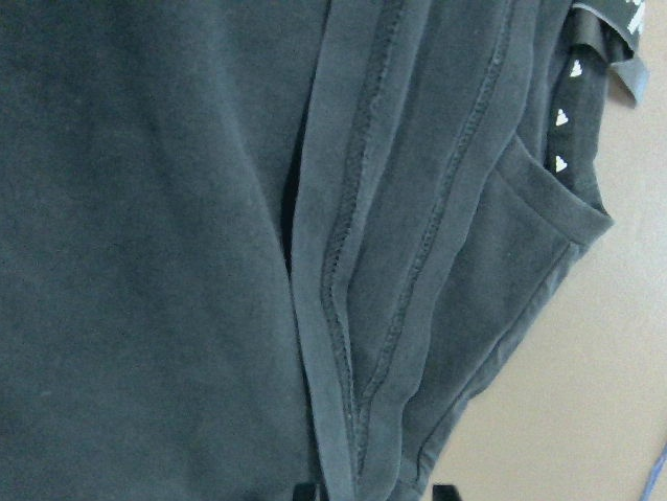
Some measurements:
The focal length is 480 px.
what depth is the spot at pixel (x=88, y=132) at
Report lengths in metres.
Depth: 0.132 metres.
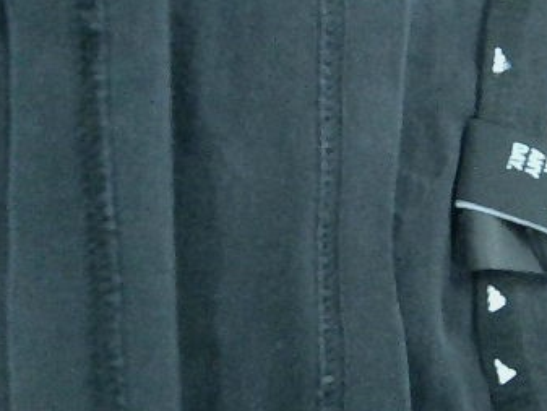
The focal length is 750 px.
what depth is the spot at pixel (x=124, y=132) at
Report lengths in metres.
Depth: 0.150 metres.
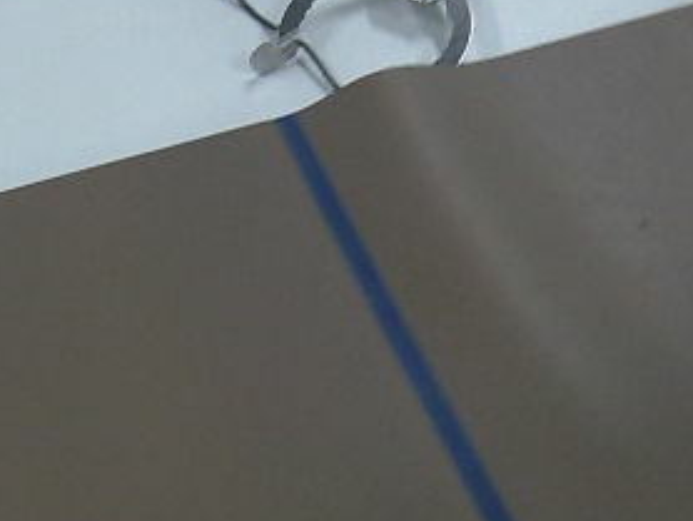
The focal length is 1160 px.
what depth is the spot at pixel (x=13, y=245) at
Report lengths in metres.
Depth: 0.496 metres.
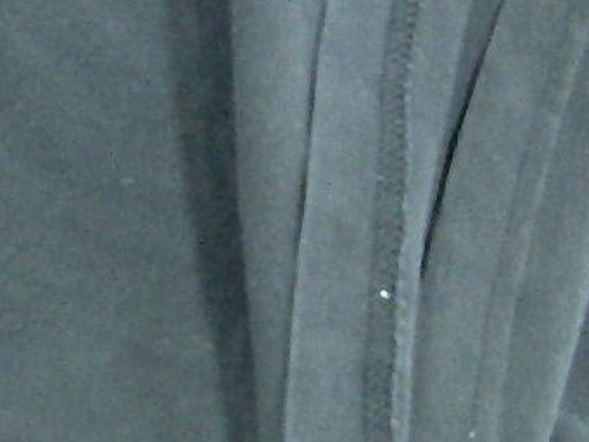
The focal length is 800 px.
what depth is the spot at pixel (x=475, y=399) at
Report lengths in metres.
Depth: 0.171 metres.
